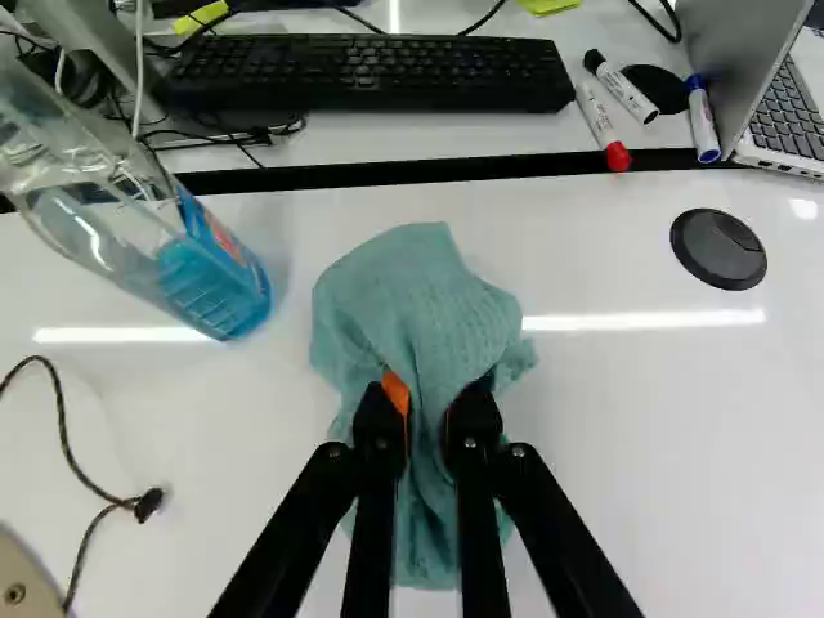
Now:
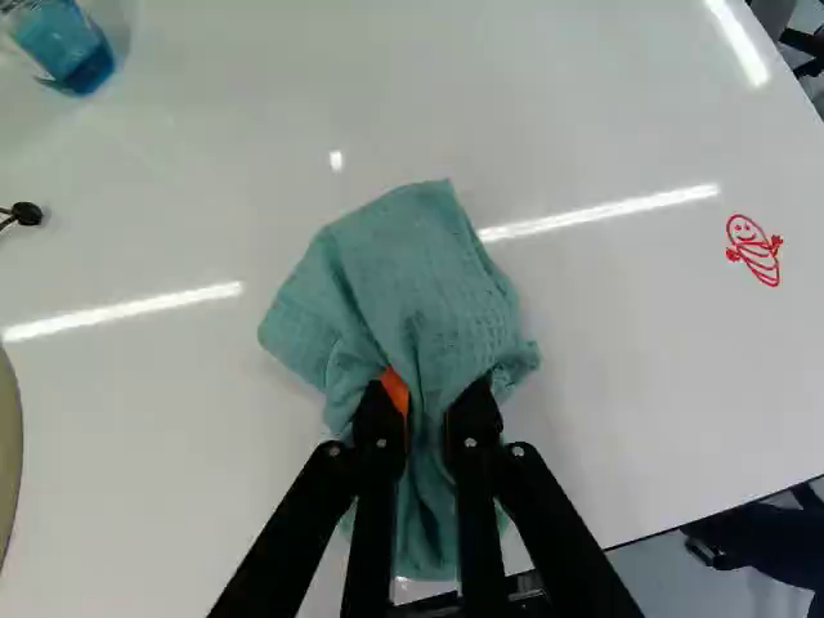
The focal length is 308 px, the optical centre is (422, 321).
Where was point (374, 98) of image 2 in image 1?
[552, 422]
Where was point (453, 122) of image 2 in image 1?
[643, 475]
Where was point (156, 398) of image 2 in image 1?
out of view
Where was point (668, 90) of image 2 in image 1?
out of view
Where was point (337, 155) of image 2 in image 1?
hidden
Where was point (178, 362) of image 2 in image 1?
out of view
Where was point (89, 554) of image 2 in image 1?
out of view
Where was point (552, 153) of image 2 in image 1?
[754, 538]
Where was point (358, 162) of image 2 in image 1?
hidden
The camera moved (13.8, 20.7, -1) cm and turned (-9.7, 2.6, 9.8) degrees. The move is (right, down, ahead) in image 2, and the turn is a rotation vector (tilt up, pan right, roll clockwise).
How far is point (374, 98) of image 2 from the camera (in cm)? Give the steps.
Same point in image 1: (552, 422)
Lens distortion: small
With the camera's turn undone = (552, 422) rotated by (9.7, -2.6, -9.8) degrees = (542, 345)
Parallax in y = 345 − 98 = 247 px
Pixels from centre = 345 − 321 = 24 px
Depth = (focal length × move down − pixels from centre × move ahead) ÷ parallax = (308 × 20.7 − 24 × (-1)) ÷ 247 = (6375.6 − (-24)) ÷ 247 = 6399.6 ÷ 247 = 25.9 cm
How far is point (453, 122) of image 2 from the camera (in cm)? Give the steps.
Same point in image 1: (643, 475)
Lens distortion: small
With the camera's turn undone = (643, 475) rotated by (9.7, -2.6, -9.8) degrees = (628, 377)
Parallax in y = 377 − 122 = 255 px
Pixels from centre = 377 − 321 = 56 px
Depth = (focal length × move down − pixels from centre × move ahead) ÷ parallax = (308 × 20.7 − 56 × (-1)) ÷ 255 = (6375.6 − (-56)) ÷ 255 = 6431.6 ÷ 255 = 25.2 cm
